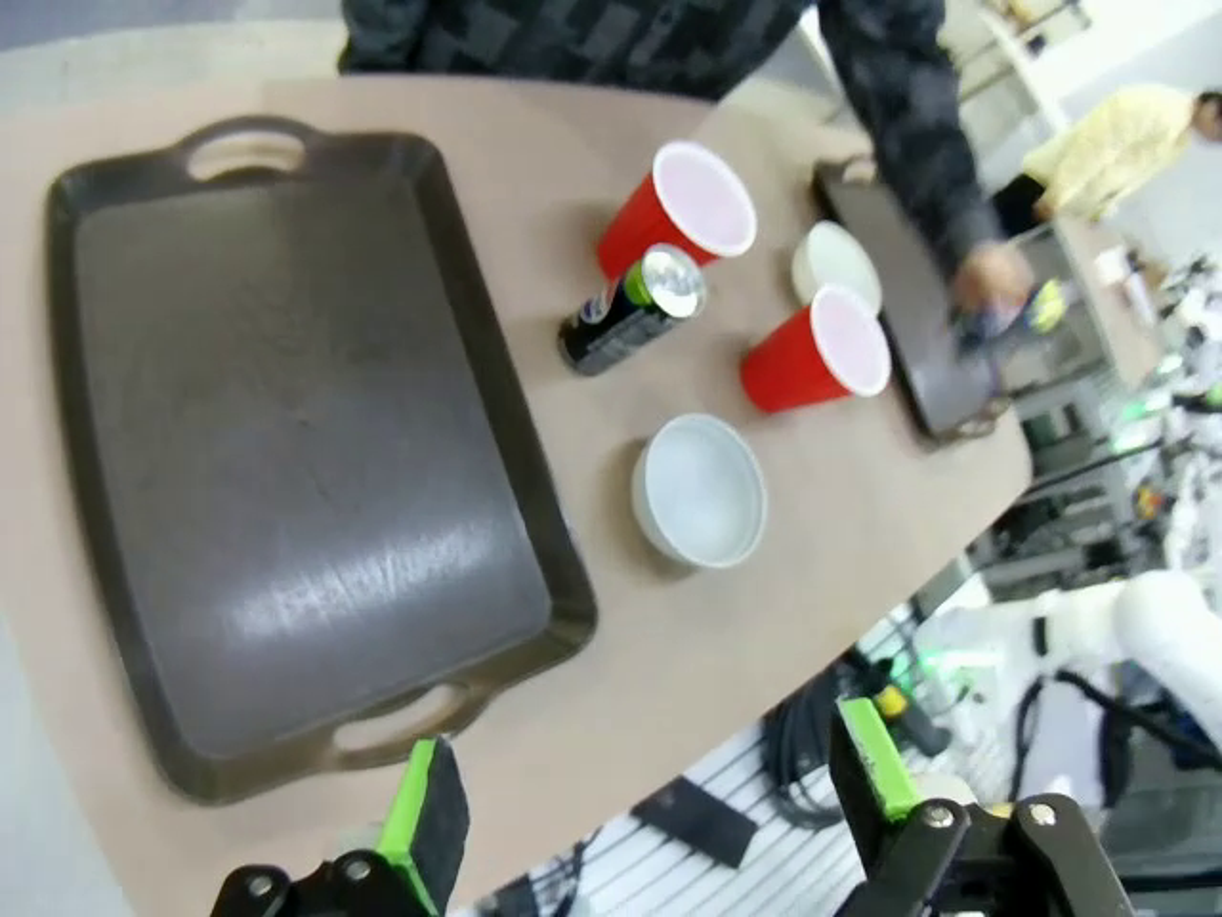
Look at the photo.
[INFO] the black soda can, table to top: 11.3 centimeters.
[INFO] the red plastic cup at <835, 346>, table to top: 10.7 centimeters.
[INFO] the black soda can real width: 4.4 centimeters.
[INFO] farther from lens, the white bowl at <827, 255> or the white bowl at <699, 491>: The white bowl at <827, 255>.
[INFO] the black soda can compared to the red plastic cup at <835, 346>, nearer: The black soda can.
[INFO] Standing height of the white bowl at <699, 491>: 4.4 centimeters.
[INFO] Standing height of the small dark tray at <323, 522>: 2.0 centimeters.
